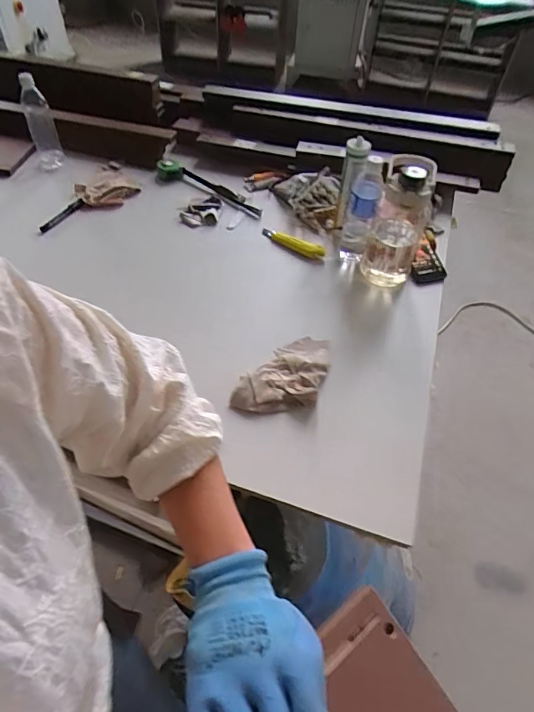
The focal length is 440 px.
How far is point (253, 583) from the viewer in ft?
1.172

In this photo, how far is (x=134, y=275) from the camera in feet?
3.985

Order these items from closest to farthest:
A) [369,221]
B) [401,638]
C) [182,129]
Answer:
[401,638]
[369,221]
[182,129]

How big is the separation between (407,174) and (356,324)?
328 millimetres

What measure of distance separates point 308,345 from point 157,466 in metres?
0.483

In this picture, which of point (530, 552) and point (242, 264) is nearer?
point (242, 264)

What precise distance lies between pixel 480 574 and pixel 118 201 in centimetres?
150.5

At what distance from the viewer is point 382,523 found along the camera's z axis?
0.604m

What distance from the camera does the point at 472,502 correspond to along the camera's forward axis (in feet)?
4.952

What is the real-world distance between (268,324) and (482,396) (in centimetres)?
113.2

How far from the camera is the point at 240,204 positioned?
45.02 inches

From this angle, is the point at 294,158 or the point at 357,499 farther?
the point at 294,158

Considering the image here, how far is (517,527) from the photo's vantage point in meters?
1.444

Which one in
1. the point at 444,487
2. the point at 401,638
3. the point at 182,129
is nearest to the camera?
the point at 401,638

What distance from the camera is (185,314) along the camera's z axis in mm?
1205

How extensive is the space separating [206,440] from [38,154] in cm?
123.3

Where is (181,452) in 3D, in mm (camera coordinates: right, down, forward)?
(-75, 85, 383)

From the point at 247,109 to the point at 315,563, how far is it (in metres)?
1.261

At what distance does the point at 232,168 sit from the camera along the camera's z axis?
52.90 inches

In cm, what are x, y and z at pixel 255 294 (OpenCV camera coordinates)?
(-3.0, -15.5, 110.2)

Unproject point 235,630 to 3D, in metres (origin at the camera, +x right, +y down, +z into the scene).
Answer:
(-0.023, 0.194, 0.307)

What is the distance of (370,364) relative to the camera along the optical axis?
805 mm

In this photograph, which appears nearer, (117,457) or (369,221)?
(117,457)
